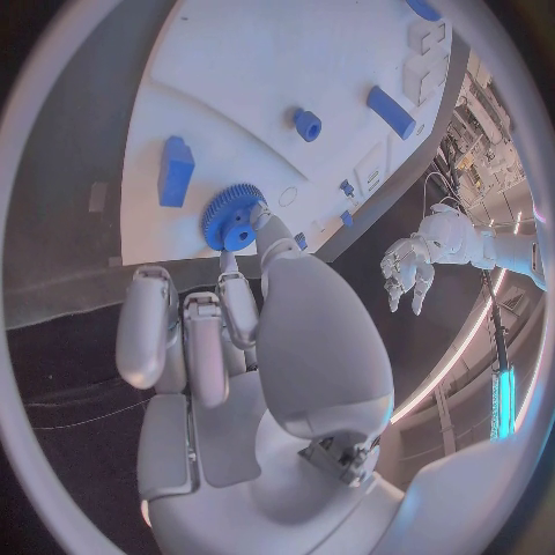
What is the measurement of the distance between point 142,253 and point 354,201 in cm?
29.5

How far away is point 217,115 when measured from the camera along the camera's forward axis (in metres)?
0.062

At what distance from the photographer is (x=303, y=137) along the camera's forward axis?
0.241 ft

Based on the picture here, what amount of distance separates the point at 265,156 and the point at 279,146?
1.8 cm

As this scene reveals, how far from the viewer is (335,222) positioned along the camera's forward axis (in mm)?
307

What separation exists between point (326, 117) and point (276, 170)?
0.053m

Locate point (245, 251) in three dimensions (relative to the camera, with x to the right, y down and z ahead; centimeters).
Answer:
(-3.5, -2.7, 20.0)

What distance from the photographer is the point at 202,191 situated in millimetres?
97

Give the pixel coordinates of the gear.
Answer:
(231, 217)

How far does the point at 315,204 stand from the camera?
0.658 ft

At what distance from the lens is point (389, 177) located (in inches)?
10.43

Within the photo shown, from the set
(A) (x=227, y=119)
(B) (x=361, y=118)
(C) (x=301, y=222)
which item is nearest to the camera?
(A) (x=227, y=119)

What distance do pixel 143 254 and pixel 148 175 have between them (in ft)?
0.202

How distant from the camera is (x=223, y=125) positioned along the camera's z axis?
0.069 meters

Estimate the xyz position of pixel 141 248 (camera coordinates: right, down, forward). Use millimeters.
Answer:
(-103, -19, 96)

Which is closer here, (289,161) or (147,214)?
(147,214)

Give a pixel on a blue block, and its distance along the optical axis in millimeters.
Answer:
(174,170), 53 millimeters

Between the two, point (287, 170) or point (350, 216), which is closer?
point (287, 170)

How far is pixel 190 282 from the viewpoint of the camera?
183 millimetres
